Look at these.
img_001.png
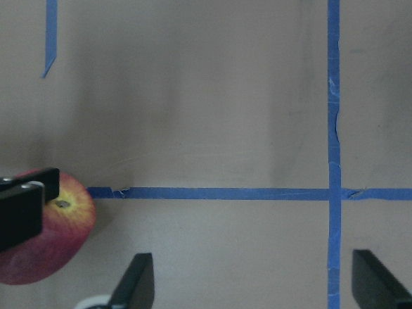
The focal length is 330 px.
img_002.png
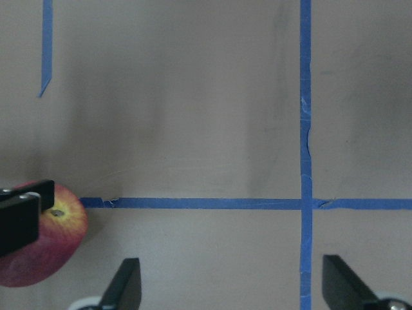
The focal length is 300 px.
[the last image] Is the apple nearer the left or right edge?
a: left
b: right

a

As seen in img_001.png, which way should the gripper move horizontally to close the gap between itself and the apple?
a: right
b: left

b

